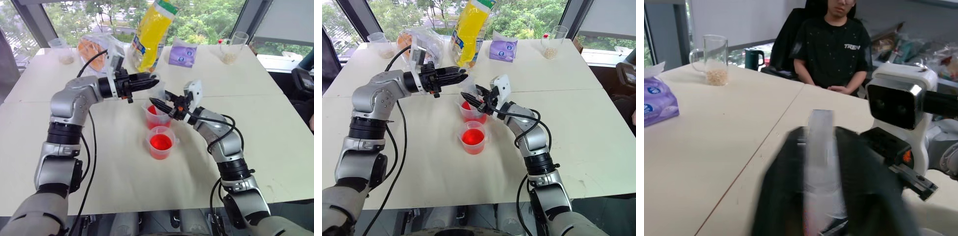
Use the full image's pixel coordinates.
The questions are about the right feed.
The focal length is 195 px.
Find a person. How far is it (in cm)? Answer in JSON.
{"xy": [833, 46], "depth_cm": 103.2}
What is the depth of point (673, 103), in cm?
34.9
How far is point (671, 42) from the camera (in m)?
0.76
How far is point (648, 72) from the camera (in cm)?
31.7
